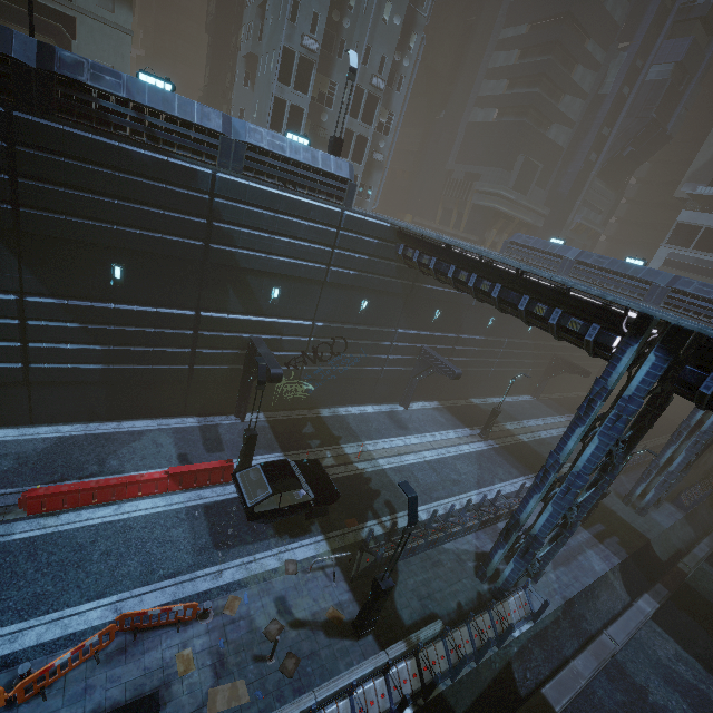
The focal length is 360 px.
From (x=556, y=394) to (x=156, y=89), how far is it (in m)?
42.0

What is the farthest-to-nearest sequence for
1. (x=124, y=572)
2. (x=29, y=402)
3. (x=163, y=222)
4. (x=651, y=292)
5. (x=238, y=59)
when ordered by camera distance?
1. (x=238, y=59)
2. (x=651, y=292)
3. (x=29, y=402)
4. (x=163, y=222)
5. (x=124, y=572)

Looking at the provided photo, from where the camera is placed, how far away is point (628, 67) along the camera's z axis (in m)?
38.6

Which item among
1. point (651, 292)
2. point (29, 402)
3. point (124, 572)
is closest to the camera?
point (124, 572)

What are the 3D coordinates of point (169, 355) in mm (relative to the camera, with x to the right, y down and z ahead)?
(-8727, -26, 16672)

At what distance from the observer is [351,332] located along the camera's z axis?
2131 centimetres

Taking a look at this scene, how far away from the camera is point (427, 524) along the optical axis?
1647 centimetres

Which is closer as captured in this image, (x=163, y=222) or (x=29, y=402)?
(x=163, y=222)

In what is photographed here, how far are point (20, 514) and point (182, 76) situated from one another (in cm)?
7191

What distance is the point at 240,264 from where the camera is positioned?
53.3ft

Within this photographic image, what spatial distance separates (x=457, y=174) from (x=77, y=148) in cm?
4353

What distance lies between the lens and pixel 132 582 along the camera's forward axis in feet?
36.6

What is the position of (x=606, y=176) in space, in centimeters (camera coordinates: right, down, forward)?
(3144, -2262, 4481)

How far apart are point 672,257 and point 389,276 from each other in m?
40.6

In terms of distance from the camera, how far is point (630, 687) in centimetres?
1380

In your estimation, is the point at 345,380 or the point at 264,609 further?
the point at 345,380

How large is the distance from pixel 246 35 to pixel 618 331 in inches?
1494

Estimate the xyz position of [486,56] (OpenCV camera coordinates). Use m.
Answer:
(15.38, -35.58, 42.25)

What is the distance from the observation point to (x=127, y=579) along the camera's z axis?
11164 mm

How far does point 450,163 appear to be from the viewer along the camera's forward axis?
46.4 meters

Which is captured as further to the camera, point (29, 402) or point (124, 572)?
point (29, 402)

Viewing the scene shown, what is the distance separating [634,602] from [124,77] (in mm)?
30187

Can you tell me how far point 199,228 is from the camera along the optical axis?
48.5ft
